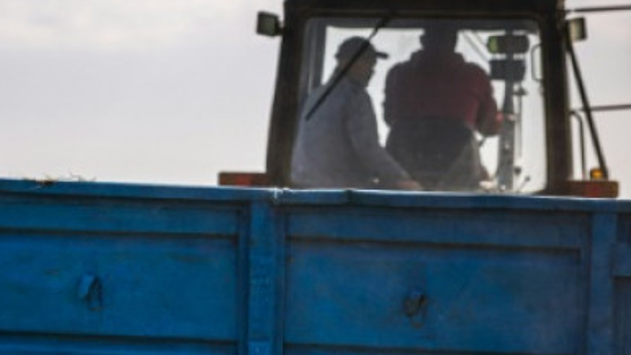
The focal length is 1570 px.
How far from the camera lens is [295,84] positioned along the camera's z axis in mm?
8048

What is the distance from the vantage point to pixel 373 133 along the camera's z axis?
7.78 meters

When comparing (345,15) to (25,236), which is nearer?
(25,236)

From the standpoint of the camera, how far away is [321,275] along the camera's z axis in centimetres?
527

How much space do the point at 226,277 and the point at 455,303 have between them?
76 centimetres

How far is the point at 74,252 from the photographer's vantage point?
5.30 m

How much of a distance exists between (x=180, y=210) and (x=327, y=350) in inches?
26.8

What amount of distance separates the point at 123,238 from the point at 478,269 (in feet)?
3.91

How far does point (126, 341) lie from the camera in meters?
5.30

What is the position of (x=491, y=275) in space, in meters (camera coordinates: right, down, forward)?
(0.58, 0.33, 5.30)

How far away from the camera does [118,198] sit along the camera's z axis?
17.3 feet

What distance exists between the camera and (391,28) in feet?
26.3

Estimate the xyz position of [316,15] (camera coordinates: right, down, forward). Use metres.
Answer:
(0.00, -0.82, 8.02)

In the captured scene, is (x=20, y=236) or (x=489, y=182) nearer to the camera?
(x=20, y=236)

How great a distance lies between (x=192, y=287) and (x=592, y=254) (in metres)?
1.32

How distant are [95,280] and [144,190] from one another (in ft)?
1.15

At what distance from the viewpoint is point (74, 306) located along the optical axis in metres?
5.28

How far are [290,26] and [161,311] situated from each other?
306 cm

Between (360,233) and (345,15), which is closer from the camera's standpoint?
(360,233)

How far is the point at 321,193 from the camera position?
5.22 m

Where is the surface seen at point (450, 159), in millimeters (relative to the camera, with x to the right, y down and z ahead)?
(667, -89, 7929)
